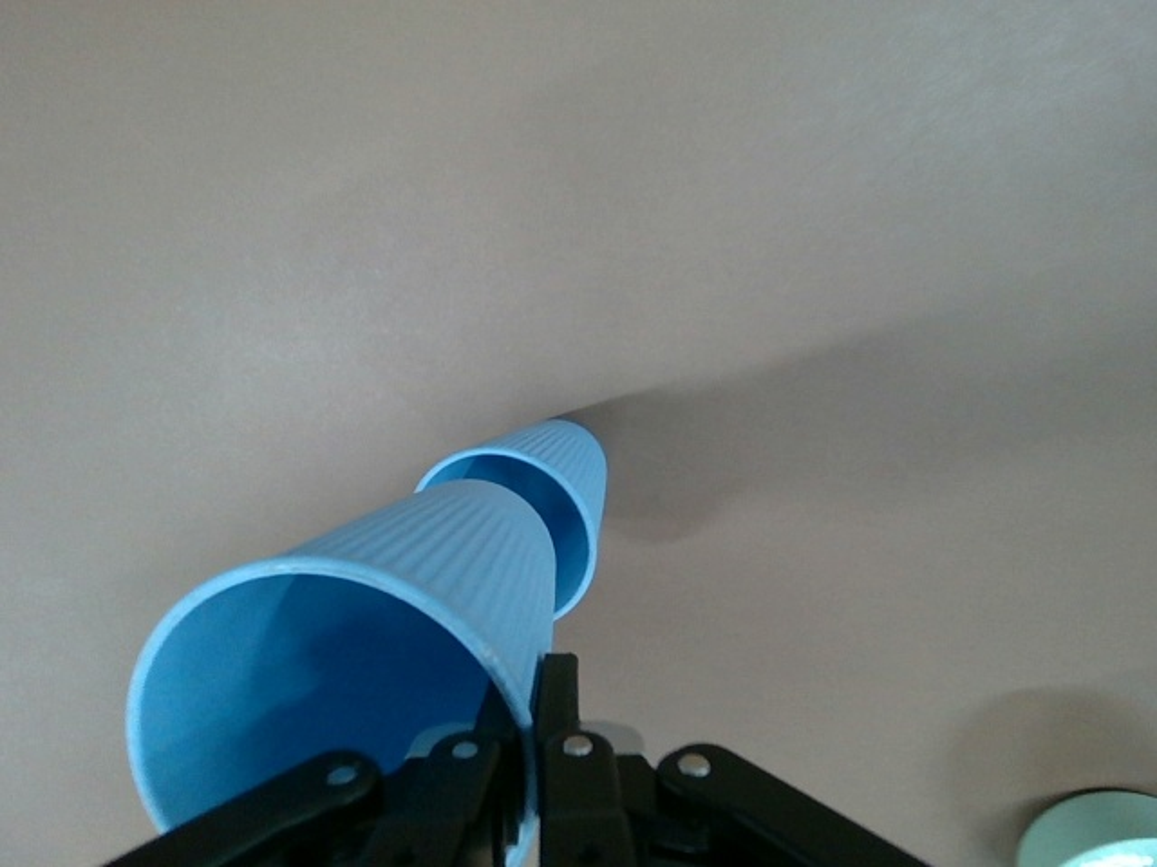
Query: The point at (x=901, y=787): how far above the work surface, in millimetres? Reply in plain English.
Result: It's 0 mm up.
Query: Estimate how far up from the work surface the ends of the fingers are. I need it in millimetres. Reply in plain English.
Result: The tips are 232 mm up.
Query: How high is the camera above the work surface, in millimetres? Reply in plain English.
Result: The camera is at 370 mm.
